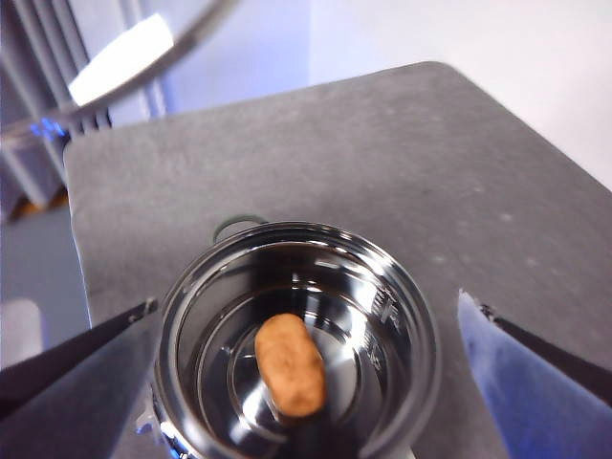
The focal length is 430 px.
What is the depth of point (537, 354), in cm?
9.7
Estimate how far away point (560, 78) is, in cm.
74.0
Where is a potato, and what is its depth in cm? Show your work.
Position in the image: (290, 362)
Endpoints: (269, 318), (312, 412)
Apparent size = √((312 - 269)² + (412 - 318)²) = 103 px
Actual size ≈ 9.2 cm
Distance = focal length × actual size / apparent size = 430 × 9.2 / 103 = 38.4 cm
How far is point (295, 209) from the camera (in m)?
0.648
